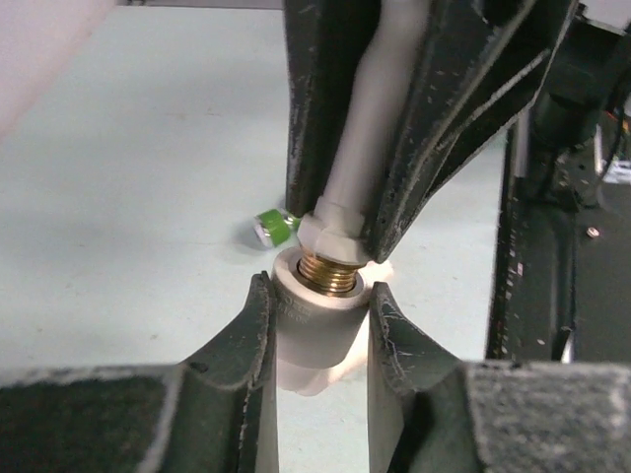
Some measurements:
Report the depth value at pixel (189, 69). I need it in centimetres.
Roughly 66.5 centimetres
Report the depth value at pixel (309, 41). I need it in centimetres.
Roughly 11.2 centimetres
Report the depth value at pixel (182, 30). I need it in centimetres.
Roughly 72.7 centimetres
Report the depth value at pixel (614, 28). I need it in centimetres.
Roughly 33.6 centimetres
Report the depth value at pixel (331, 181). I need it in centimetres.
Roughly 13.4 centimetres
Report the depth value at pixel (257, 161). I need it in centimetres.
Roughly 54.2 centimetres
